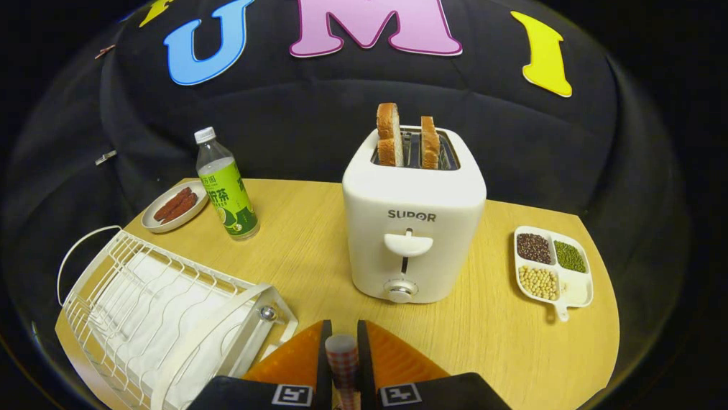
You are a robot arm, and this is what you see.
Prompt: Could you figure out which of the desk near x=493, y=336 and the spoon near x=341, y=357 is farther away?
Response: desk

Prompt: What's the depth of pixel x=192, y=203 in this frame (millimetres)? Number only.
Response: 439

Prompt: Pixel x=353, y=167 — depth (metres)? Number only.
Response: 0.21

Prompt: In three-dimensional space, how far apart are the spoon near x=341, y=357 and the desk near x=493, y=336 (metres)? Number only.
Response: 0.22

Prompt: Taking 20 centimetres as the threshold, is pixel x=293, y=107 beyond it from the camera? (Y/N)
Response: Y

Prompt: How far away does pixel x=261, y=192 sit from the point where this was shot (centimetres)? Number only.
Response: 50

